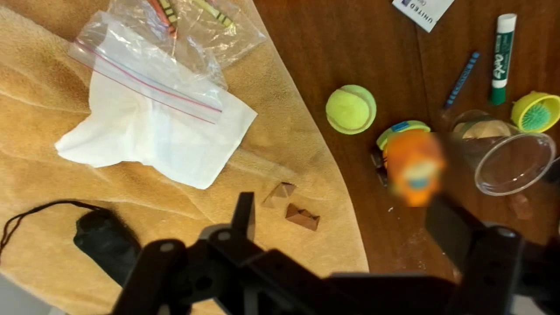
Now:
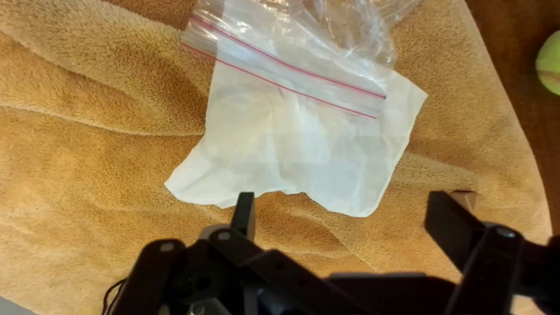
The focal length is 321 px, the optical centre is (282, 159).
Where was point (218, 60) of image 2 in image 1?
[94, 70]
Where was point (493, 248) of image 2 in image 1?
on the gripper
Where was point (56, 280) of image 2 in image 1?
out of view
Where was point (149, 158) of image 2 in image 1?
[50, 123]
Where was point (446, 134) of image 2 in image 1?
[273, 142]
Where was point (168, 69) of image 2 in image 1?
[62, 67]
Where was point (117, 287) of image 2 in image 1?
[16, 219]
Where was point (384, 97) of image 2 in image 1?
[220, 111]
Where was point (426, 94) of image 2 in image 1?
[256, 113]
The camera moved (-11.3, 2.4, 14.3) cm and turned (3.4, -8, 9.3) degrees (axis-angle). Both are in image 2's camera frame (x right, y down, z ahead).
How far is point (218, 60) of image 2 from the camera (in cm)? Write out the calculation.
Match in image 1: (94, 70)
Lens distortion: small
With the camera's turn undone = (94, 70) rotated by (-3.4, 8, -9.3) degrees = (142, 121)
Parallax in x = 142 − 218 = -76 px
Pixels from centre = 142 − 282 = -140 px
Depth = (focal length × move right − pixels from centre × move ahead) ÷ parallax = (321 × (-11.3) − (-140) × 14.3) ÷ (-76) = (-3627.3 − (-2002)) ÷ (-76) = -1625.3 ÷ (-76) = 21.4 cm
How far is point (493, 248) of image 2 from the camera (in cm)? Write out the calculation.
Match in image 1: it moves with the camera, so can't triangulate
Depth ≈ 10.1 cm
